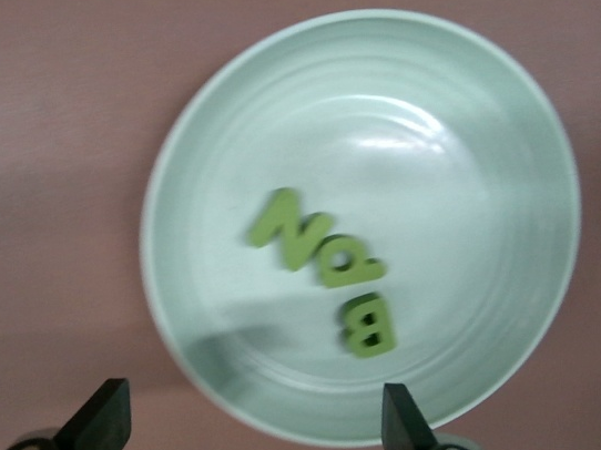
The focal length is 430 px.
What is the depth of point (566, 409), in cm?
25.5
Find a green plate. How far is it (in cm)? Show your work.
Location: (403, 128)
Opposite edges: (145, 288), (575, 165)
Span in the image = sqrt((575 - 145)^2 + (288 - 165)^2) = 447 px
Physical span: about 19.8 cm
Distance = focal length * physical span / span in the image = 430 * 19.8 / 447 = 19.0 cm
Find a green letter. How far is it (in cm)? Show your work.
Location: (301, 238)
Opposite edges: (264, 211), (316, 246)
Span in the image = sqrt((316 - 264)^2 + (246 - 211)^2) = 63 px
Physical span: about 3.0 cm
Distance = focal length * physical span / span in the image = 430 * 3.0 / 63 = 20.5 cm
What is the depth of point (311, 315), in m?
0.22
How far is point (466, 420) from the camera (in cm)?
24.8
